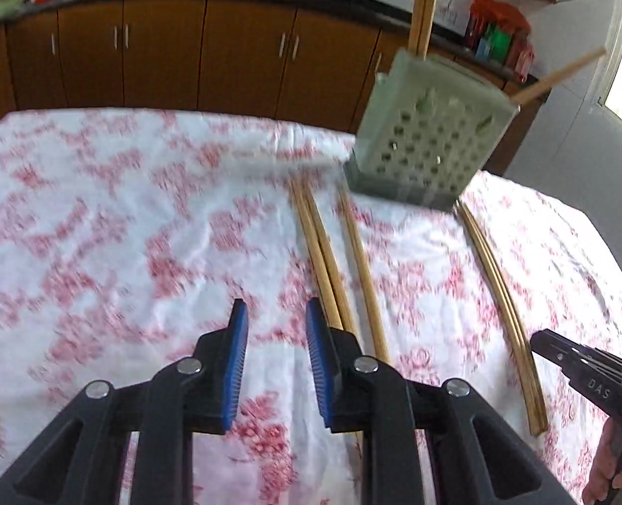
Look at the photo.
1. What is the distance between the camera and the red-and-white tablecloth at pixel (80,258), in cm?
~16 cm.
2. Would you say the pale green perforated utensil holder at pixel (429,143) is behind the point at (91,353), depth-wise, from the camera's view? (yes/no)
Yes.
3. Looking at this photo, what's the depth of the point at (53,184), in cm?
~19 cm.
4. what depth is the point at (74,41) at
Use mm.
~816 mm.
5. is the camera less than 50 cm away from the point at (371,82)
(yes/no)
No.
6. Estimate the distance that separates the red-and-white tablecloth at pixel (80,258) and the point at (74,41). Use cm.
~147 cm.
